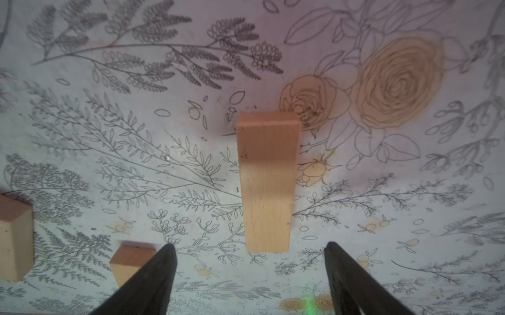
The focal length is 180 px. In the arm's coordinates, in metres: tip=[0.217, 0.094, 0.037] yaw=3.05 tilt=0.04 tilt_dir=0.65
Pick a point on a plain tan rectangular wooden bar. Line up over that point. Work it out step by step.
Plain tan rectangular wooden bar: at (269, 132)
Going straight down, the gripper lands at: (251, 228)
Offset right in the picture ≈ 0.009 m
Offset up in the picture ≈ 0.060 m
Picture right, in the arm's axes = (cos(yaw), sin(yaw)) = (cos(3.05), sin(3.05)) = (-0.996, 0.091)
Picture up, in the arm's axes = (-sin(yaw), cos(yaw)) = (-0.091, -0.996)
Move = offset right * picture right + offset up * picture up = 0.009 * (-0.996, 0.091) + 0.060 * (-0.091, -0.996) = (-0.014, -0.059) m
Target = tip + move = (0.217, 0.094) + (-0.014, -0.059) = (0.203, 0.035) m
Distance to move = sqrt((-0.014)^2 + (-0.059)^2) = 0.061 m
Lined up already (within 0.02 m)? 0.061 >= 0.02, so no
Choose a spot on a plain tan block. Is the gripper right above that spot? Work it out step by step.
Plain tan block: at (130, 257)
Going straight down, the gripper lands at: (251, 228)
Offset right in the picture ≈ -0.098 m
Offset up in the picture ≈ -0.047 m
Picture right, in the arm's axes = (cos(yaw), sin(yaw)) = (cos(3.05), sin(3.05)) = (-0.996, 0.091)
Picture up, in the arm's axes = (-sin(yaw), cos(yaw)) = (-0.091, -0.996)
Move = offset right * picture right + offset up * picture up = -0.098 * (-0.996, 0.091) + (-0.047) * (-0.091, -0.996) = (0.102, 0.038) m
Target = tip + move = (0.217, 0.094) + (0.102, 0.038) = (0.319, 0.132) m
Distance to move = sqrt(0.102^2 + 0.038^2) = 0.109 m
Lined up (within 0.02 m)? 0.109 >= 0.02, so no
